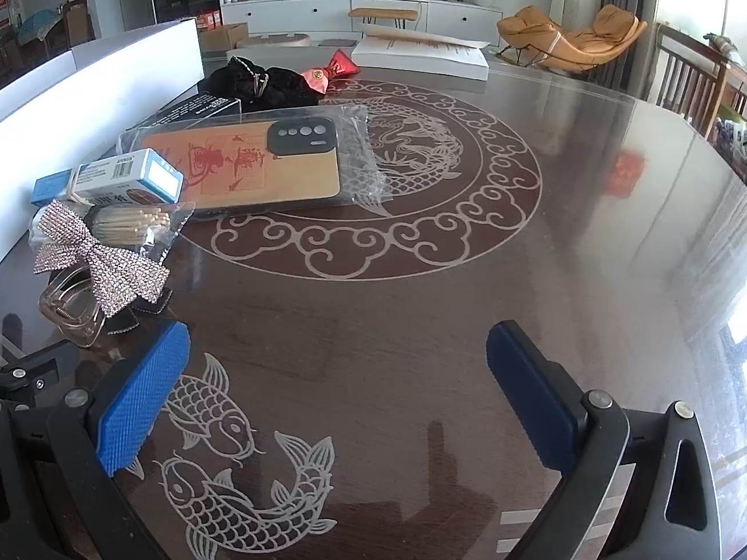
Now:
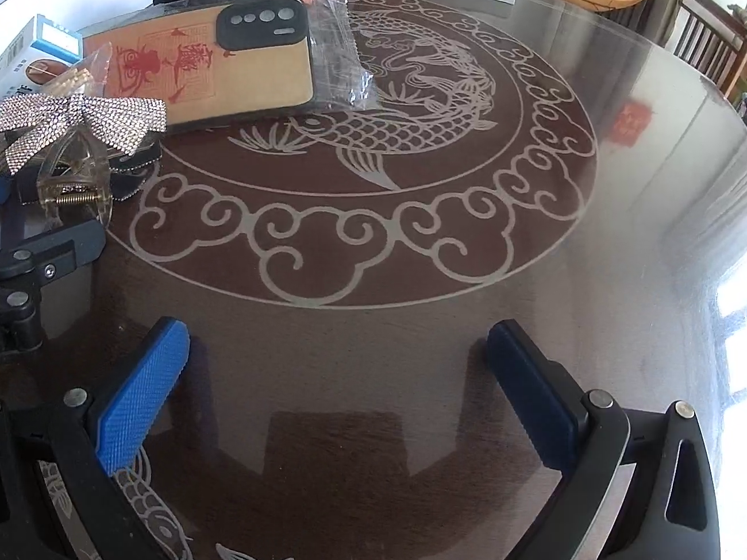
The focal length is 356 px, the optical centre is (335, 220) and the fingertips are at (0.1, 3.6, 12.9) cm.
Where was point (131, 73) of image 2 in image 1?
[200, 164]
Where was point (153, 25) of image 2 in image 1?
[218, 130]
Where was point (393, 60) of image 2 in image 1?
[388, 135]
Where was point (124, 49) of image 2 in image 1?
[195, 146]
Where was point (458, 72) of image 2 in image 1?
[435, 140]
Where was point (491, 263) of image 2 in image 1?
[453, 254]
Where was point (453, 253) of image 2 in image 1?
[427, 249]
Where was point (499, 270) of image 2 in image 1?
[459, 258]
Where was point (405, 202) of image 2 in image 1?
[396, 223]
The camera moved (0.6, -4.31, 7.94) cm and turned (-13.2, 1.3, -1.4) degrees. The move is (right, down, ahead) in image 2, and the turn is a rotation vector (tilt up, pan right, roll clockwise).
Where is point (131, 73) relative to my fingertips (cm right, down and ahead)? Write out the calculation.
Match in image 1: (200, 164)
Lens distortion: too large to triangulate
Estimated depth ≈ 16.6 cm
Right of the camera ≈ -11.6 cm
Down from the camera ≈ -8.4 cm
From the fingertips = (right, down, depth) - fingertips = (-11.6, -8.4, 16.6) - (0.1, 3.6, 12.9) = (-11.7, -12.0, 3.7) cm
If I closed now, would that point be between the fingertips? no
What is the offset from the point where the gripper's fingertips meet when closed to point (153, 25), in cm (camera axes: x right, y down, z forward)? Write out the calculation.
Match in image 1: (218, 130)
Lens distortion: too large to triangulate
Estimated depth ≈ 16.1 cm
Right of the camera ≈ -10.4 cm
Down from the camera ≈ -11.1 cm
From the fingertips = (right, down, depth) - fingertips = (-10.4, -11.1, 16.1) - (0.1, 3.6, 12.9) = (-10.5, -14.7, 3.2) cm
If I closed now, would that point be between the fingertips? no
